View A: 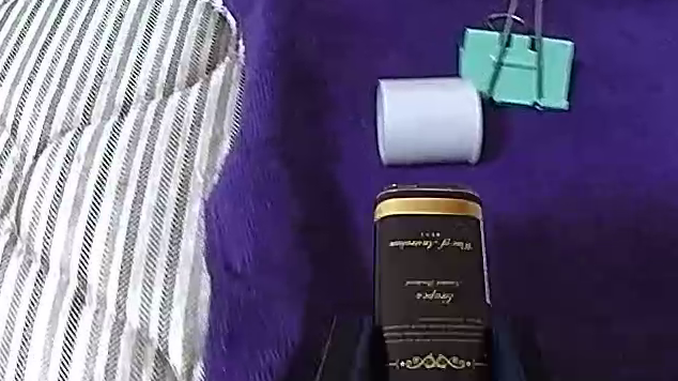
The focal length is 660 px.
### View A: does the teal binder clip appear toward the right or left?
right

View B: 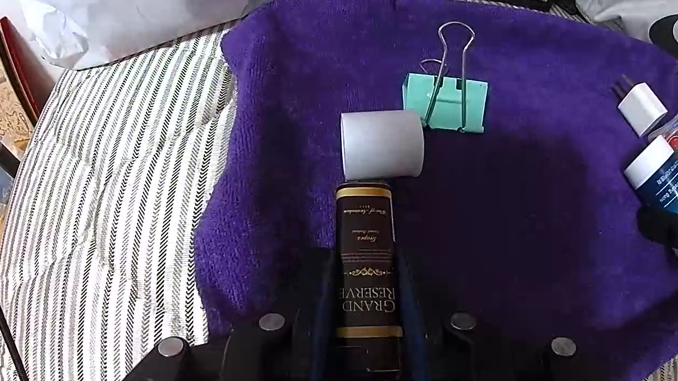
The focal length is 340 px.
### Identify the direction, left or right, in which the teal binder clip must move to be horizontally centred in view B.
left

